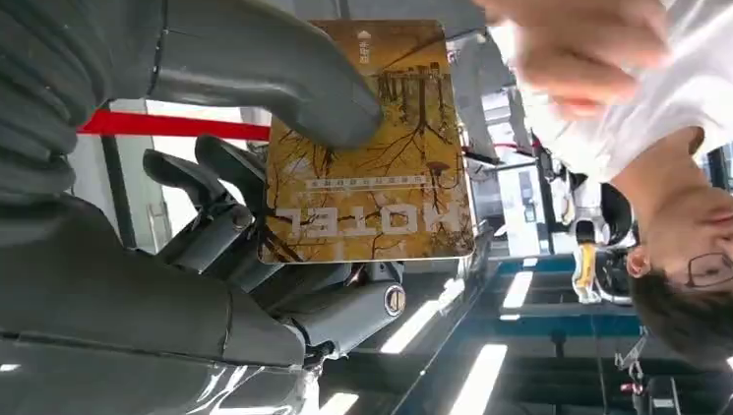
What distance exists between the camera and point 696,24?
23.76 inches

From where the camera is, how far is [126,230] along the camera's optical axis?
118.73 inches

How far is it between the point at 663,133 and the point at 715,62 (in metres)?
0.122

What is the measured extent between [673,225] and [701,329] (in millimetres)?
162

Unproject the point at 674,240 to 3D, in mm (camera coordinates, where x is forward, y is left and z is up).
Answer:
(655, -479, -51)

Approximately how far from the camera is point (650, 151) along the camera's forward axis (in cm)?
69.5

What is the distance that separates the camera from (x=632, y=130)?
2.209 feet

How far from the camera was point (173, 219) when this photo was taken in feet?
9.329

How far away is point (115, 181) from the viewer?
301.0 centimetres

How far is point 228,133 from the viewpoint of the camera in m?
1.062

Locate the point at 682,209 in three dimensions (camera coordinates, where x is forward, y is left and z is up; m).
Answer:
(0.655, -0.491, -0.004)

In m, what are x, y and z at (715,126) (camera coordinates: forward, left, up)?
(0.704, -0.586, 0.136)

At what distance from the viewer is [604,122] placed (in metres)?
0.665

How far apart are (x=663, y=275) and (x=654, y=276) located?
16mm

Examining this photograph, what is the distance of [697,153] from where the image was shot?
71.4cm
